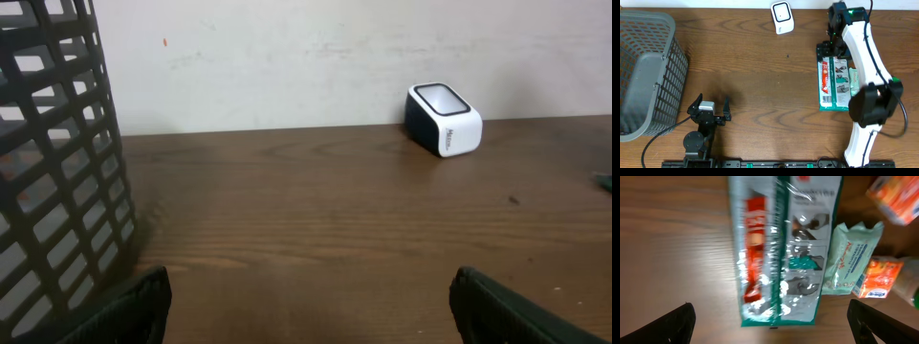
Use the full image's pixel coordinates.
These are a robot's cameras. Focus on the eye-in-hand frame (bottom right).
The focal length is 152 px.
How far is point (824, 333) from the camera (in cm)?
33.6
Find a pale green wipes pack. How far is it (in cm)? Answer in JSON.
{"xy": [852, 255], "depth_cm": 21.6}
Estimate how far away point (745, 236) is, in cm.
20.0
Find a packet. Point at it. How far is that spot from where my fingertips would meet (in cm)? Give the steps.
Where the fingertips would meet: at (767, 315), depth ≈ 9.5 cm
Packet: at (783, 250), depth ≈ 21.5 cm
Ahead = object depth − fingertip depth = 21.5 − 9.5 = 12.0 cm
Right of the fingertips ≈ 2.2 cm
Down from the fingertips ≈ -4.7 cm
Total distance = √(ahead² + right² + down²) = √(12.0² + 2.2² + (-4.7)²) = 13.1 cm
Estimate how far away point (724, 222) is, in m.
0.205
